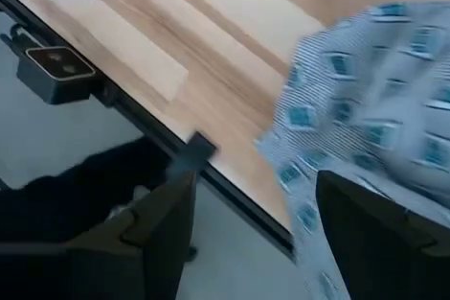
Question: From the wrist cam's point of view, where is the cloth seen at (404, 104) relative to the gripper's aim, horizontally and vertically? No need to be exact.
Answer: 0.07 m right and 0.02 m up should do it.

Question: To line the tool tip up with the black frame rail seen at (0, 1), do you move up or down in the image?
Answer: Up, as the camera sees it.

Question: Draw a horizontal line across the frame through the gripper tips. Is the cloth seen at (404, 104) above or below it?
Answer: In the frame, the cloth seen at (404, 104) is above the gripper tips.

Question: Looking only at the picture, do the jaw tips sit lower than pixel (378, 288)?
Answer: No.

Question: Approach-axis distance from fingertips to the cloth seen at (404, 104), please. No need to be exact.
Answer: The cloth seen at (404, 104): 0.04 m.

